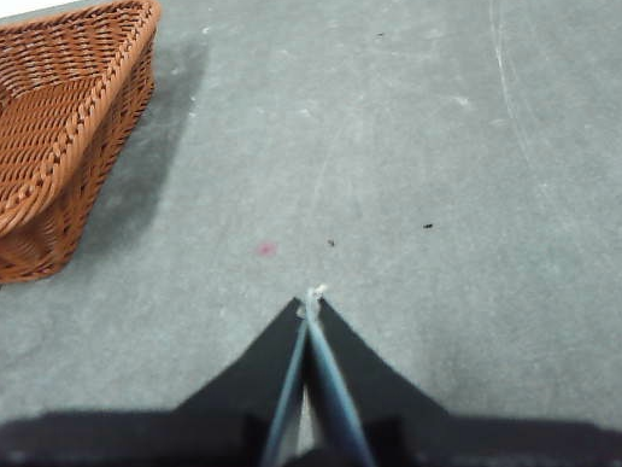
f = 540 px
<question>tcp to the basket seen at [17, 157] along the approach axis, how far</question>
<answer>28.1cm</answer>
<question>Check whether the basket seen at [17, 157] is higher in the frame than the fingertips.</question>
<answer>Yes</answer>
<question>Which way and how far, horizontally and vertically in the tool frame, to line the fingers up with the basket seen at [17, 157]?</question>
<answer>Left by 22.2cm; down by 4.4cm</answer>
